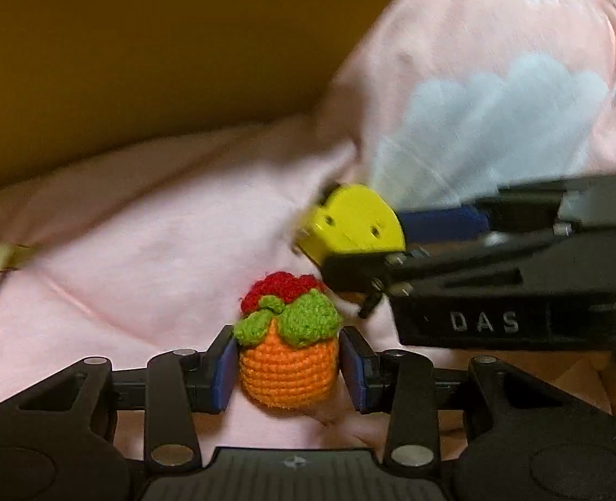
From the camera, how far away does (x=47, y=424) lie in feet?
0.20

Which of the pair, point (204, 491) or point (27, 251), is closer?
point (204, 491)

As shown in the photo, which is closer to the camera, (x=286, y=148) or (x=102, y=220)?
(x=102, y=220)

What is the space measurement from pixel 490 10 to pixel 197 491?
0.26 meters

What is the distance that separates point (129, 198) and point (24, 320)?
0.07 meters

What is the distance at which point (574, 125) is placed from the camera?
18.8 centimetres

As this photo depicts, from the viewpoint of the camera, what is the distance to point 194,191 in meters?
0.17

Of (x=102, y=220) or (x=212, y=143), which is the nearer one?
(x=102, y=220)

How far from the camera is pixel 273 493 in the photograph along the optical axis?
0.180 feet

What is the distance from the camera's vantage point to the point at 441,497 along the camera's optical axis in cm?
5.3

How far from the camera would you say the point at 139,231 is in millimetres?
156

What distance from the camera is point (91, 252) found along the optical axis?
0.15 meters

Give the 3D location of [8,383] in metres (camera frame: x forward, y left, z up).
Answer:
(0.113, 0.108, -0.049)

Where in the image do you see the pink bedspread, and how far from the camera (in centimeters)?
(117, 223), 15.5 centimeters

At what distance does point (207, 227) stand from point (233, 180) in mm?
27

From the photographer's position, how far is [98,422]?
0.236ft

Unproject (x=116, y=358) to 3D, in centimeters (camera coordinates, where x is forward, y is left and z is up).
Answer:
(13.2, 6.9, -3.9)
